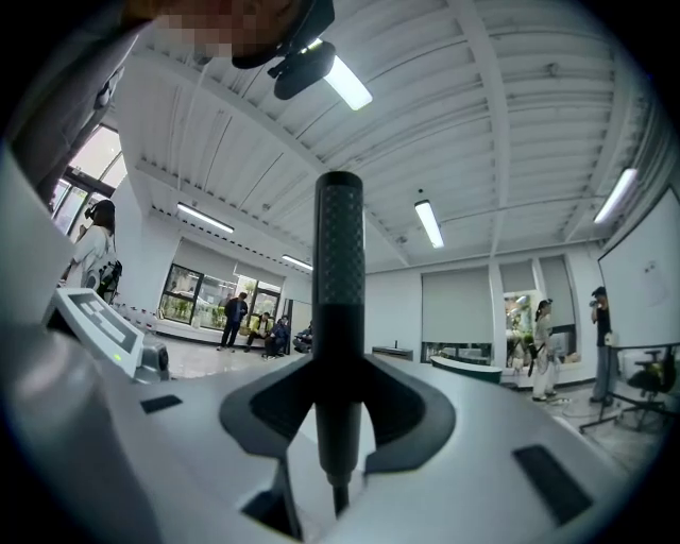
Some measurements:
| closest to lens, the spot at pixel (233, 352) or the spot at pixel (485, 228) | spot at pixel (485, 228) |
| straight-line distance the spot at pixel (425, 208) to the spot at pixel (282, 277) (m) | 4.7 |
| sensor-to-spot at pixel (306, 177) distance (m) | 1.8 |
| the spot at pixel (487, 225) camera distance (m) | 2.1 |
